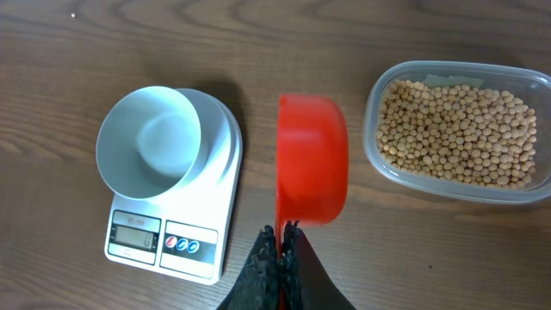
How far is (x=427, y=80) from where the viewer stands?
0.268 metres

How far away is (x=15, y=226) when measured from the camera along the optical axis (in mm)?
393

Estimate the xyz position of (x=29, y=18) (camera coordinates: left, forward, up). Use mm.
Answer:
(418, 477, 232)

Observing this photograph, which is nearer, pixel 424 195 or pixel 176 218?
pixel 424 195

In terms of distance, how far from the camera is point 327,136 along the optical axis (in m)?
0.104

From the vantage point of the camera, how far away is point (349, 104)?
337 millimetres

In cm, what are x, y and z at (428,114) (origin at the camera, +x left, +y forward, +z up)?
(-15.0, 26.8, 3.7)

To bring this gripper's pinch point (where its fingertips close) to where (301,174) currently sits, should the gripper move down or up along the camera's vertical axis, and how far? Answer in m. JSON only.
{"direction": "up", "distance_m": 0.027}

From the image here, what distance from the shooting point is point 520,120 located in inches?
9.87

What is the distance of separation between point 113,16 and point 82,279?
38.9 cm

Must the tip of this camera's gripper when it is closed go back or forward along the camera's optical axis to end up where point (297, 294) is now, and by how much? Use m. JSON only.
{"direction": "back", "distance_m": 0.034}

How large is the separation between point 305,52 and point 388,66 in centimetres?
10.5

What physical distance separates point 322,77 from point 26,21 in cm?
51.9

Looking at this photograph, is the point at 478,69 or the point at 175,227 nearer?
the point at 478,69

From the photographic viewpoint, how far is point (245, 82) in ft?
1.216

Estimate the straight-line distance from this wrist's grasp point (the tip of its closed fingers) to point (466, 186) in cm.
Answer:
21.5

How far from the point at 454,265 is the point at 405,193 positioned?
0.274 feet

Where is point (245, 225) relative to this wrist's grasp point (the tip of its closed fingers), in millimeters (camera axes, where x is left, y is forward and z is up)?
(32, 236, -50)

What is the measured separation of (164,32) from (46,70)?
0.211m

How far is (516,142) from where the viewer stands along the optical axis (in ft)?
0.813

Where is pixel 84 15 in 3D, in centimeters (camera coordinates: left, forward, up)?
(30.8, 45.3, 22.6)

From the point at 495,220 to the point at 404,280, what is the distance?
0.364ft

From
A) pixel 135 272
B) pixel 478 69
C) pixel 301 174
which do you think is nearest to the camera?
pixel 301 174

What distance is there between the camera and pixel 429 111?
10.53 inches

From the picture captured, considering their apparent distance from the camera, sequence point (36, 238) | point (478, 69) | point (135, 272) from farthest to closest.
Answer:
point (36, 238) → point (135, 272) → point (478, 69)

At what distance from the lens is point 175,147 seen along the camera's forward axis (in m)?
0.328
